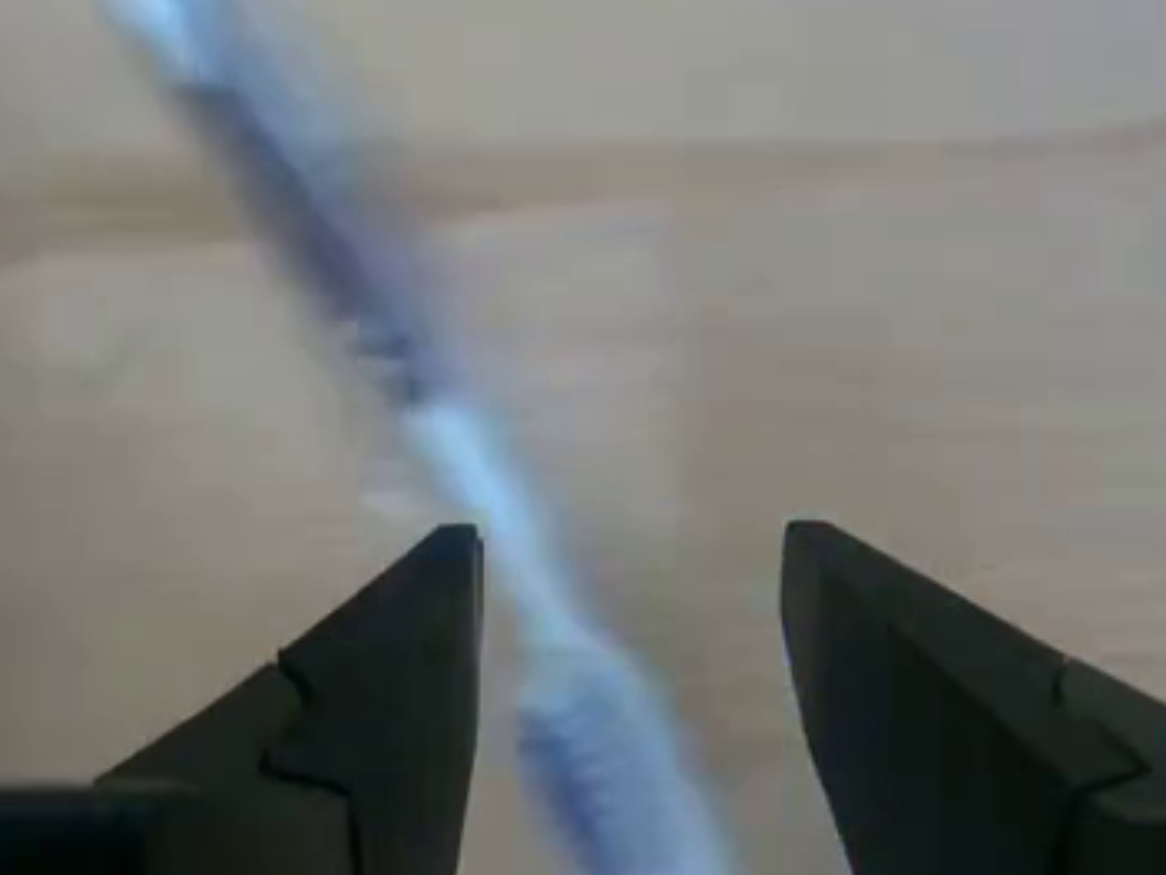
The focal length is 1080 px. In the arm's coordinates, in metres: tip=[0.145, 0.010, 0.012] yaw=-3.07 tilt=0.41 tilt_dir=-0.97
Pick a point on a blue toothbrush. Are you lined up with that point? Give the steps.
Blue toothbrush: at (359, 270)
Spot straight below the gripper: (651, 524)
Error right in the image ≈ -0.039 m
Error up in the image ≈ 0.033 m
Image right, in the arm's axes = (cos(yaw), sin(yaw)) = (cos(-3.07), sin(-3.07)) = (-0.997, -0.072)
Image up, in the arm's axes = (-sin(yaw), cos(yaw)) = (0.072, -0.997)
Move = error right · image right + error up · image up = -0.039 · (-0.997, -0.072) + 0.033 · (0.072, -0.997) = (0.041, -0.030) m
New position = tip + move = (0.145, 0.010) + (0.041, -0.030) = (0.186, -0.020) m
Distance to move = √(0.041² + (-0.030)²) = 0.051 m
Lined up (within 0.02 m)? 0.051 ≥ 0.02, so no
